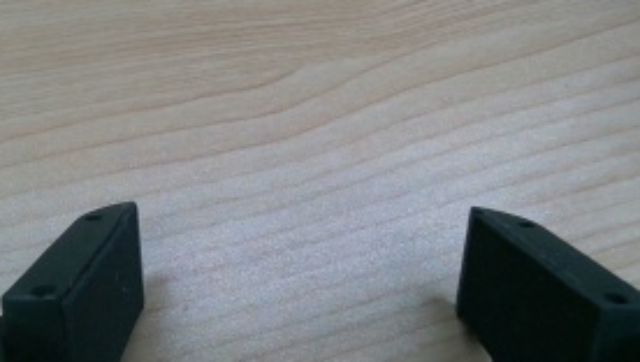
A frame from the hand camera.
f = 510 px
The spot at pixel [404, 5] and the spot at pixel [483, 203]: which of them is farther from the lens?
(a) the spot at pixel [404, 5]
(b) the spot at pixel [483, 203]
a
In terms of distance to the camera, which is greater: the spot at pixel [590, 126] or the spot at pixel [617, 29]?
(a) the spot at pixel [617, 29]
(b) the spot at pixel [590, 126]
a
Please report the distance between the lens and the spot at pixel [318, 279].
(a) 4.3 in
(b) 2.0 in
a
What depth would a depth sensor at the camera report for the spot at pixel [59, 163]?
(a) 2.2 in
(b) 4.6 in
b
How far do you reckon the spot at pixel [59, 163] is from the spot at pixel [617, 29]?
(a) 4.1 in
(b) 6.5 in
b
